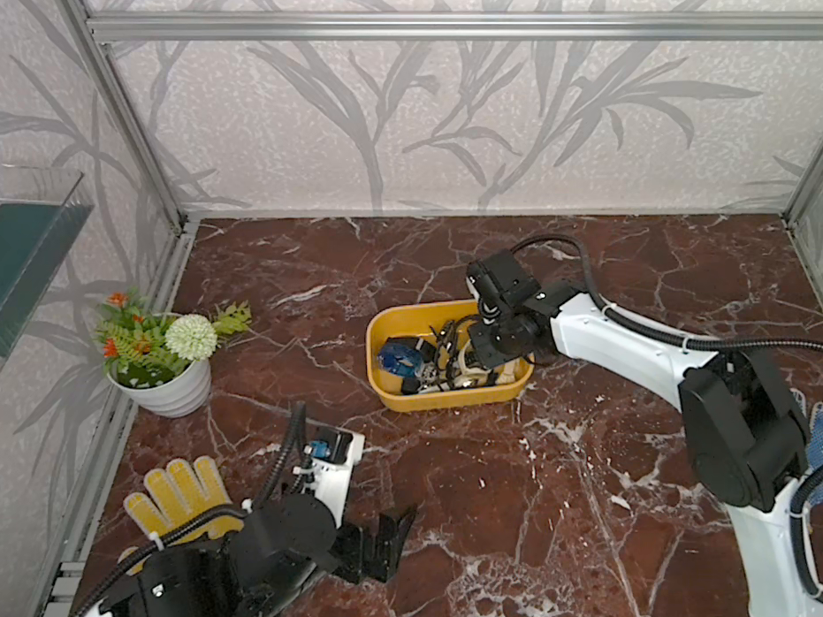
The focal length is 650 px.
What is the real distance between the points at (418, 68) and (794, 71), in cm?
60.5
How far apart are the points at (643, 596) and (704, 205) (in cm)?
74.5
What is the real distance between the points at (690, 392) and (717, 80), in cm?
70.9
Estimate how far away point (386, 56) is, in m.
1.022
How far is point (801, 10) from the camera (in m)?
0.969
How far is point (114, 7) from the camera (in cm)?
95.5
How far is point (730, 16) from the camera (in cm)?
97.0
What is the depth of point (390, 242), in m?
1.194
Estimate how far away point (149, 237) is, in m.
1.204
